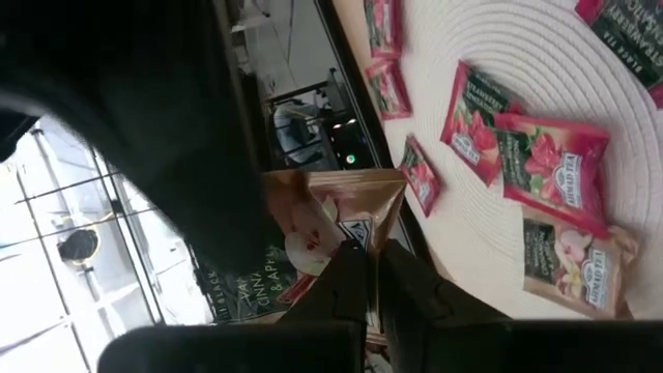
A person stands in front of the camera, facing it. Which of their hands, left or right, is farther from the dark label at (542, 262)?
right

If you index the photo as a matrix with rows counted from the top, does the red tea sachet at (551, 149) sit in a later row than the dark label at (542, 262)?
no

